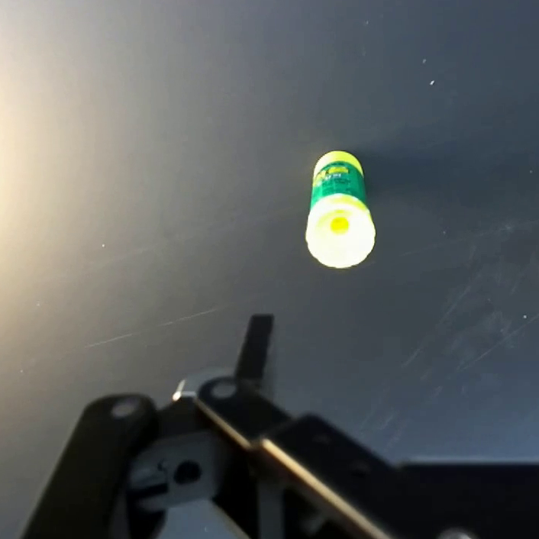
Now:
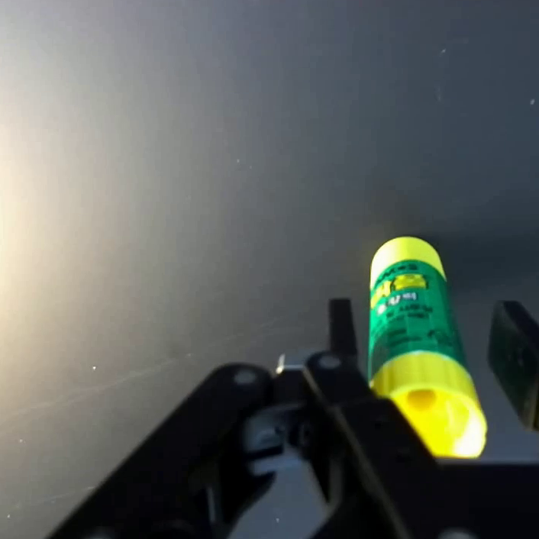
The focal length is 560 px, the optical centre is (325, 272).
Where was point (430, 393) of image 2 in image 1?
[345, 216]
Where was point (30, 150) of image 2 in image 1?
[70, 73]
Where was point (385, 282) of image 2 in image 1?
[322, 172]
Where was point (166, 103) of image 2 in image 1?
[174, 44]
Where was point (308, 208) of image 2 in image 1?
[271, 127]
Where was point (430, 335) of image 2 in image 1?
[347, 189]
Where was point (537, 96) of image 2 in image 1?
[428, 57]
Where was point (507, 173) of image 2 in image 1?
[408, 109]
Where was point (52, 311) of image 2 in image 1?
[75, 198]
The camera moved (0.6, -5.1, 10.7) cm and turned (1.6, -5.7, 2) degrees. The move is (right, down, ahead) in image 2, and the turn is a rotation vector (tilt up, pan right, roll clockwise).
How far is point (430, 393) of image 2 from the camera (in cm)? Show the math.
Match in image 1: (345, 216)
Lens distortion: small
Without the rotation = (345, 216) rotated by (-1.6, 5.7, -2) degrees = (399, 230)
Disparity in y = 230 - 393 = -163 px
Pixels from centre = 230 - 272 = -42 px
Depth = (focal length × move down - pixels from centre × move ahead) / disparity = (560 × (-5.1) - (-42) × 10.7) / (-163) = (-2856 - (-449.4)) / (-163) = -2406.6 / (-163) = 14.8 cm
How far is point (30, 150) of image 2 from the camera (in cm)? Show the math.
Match in image 1: (70, 73)
Lens distortion: small
Without the rotation = (70, 73) rotated by (-1.6, 5.7, -2) degrees = (130, 105)
Disparity in x = 130 - 30 = 100 px
Pixels from centre = 130 - 325 = -195 px
Depth = (focal length × move right - pixels from centre × move ahead) / disparity = (560 × 0.6 - (-195) × 10.7) / 100 = (336 - (-2086.5)) / 100 = 2422.5 / 100 = 24.2 cm
